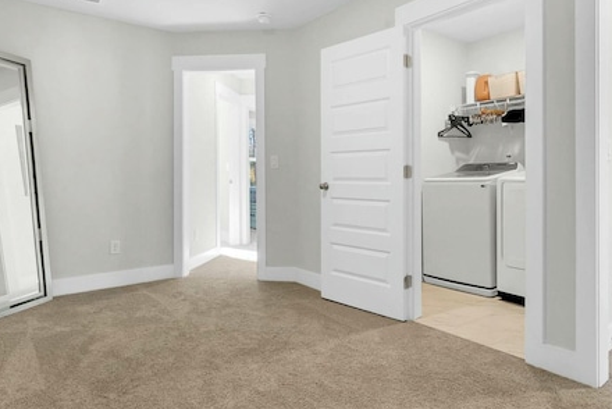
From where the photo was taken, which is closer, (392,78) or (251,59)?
(392,78)

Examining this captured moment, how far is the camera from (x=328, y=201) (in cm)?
358

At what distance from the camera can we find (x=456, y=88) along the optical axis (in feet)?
15.6

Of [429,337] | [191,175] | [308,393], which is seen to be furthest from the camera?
[191,175]

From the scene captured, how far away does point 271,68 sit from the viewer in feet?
14.0

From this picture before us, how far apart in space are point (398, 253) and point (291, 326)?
853mm

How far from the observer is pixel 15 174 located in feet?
11.4

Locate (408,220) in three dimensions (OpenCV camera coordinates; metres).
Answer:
(0.69, 0.11, 3.04)

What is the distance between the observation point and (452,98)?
4.72 m

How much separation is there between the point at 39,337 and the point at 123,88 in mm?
2255

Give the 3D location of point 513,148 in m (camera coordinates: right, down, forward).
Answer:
(2.01, -0.54, 4.27)

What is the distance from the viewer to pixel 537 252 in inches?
87.8

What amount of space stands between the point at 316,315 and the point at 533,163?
176 cm

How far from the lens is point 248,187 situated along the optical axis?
698 cm

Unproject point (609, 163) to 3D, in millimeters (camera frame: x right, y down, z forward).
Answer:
(1753, -237, 2529)

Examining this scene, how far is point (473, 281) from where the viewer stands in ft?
12.5

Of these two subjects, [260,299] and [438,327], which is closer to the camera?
[438,327]

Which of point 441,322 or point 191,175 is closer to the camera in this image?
point 441,322

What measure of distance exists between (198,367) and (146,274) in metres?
2.20

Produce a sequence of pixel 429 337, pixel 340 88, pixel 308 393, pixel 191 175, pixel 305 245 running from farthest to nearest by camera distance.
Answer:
1. pixel 191 175
2. pixel 305 245
3. pixel 340 88
4. pixel 429 337
5. pixel 308 393

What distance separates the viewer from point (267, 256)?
4333 millimetres

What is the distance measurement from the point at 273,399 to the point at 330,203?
1.84 meters

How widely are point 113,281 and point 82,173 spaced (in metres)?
0.99
